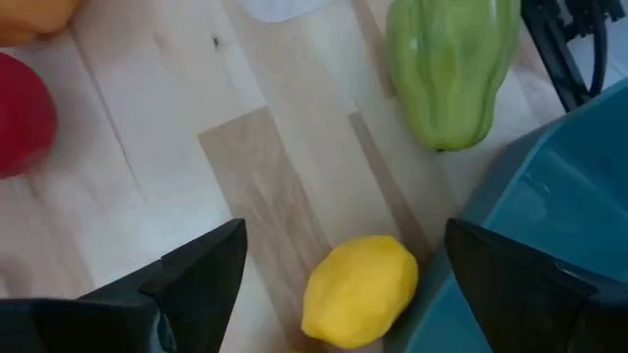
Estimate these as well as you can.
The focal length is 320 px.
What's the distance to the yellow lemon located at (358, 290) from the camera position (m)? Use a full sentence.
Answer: Along the camera's viewing axis, the yellow lemon located at (358, 290) is 0.15 m out.
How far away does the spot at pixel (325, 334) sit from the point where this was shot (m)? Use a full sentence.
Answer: The spot at pixel (325, 334) has a depth from the camera of 0.16 m.
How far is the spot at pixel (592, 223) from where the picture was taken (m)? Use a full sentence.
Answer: In this image, the depth of the spot at pixel (592, 223) is roughly 0.21 m.
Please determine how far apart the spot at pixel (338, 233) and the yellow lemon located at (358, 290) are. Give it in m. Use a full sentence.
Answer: A straight line from the spot at pixel (338, 233) to the yellow lemon located at (358, 290) would be 0.05 m long.
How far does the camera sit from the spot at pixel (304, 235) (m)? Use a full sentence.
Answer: Along the camera's viewing axis, the spot at pixel (304, 235) is 0.20 m out.
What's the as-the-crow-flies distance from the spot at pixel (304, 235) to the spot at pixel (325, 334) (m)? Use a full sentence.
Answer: The spot at pixel (325, 334) lies at a distance from the spot at pixel (304, 235) of about 0.06 m.
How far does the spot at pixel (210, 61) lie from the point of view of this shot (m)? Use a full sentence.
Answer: The scene depth at the spot at pixel (210, 61) is 0.20 m.
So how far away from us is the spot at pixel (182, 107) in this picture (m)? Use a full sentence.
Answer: Seen from the camera, the spot at pixel (182, 107) lies at a depth of 0.19 m.
